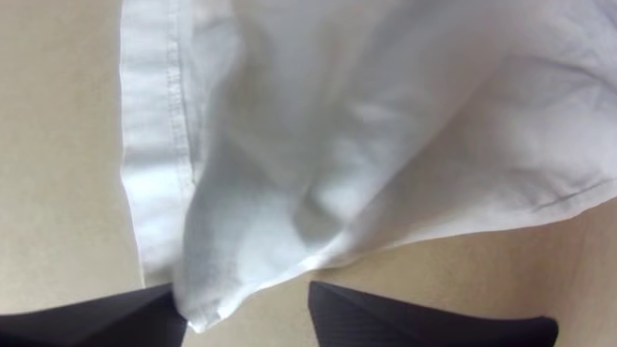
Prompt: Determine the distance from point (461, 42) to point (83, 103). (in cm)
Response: ~17.8 centimetres

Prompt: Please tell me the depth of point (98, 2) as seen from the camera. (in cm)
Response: ~12.8 centimetres

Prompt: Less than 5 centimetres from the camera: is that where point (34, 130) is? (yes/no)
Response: no

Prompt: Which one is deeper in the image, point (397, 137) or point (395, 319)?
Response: point (397, 137)

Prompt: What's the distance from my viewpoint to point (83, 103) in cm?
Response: ~12.2 centimetres

